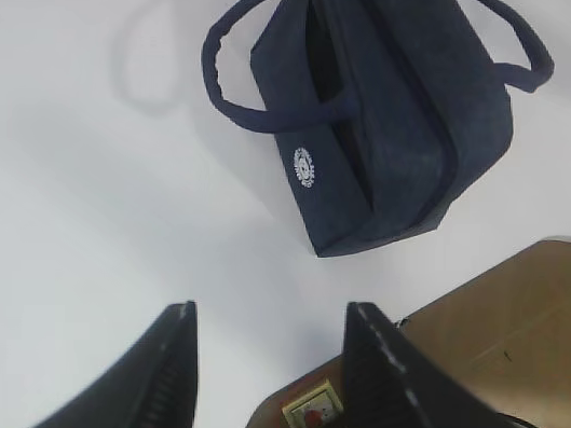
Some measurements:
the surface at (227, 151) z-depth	520 mm
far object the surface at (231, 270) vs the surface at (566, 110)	the surface at (566, 110)
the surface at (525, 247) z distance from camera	540 mm
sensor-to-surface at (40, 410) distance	427 mm
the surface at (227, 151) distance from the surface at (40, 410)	277 mm
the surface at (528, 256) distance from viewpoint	558 mm
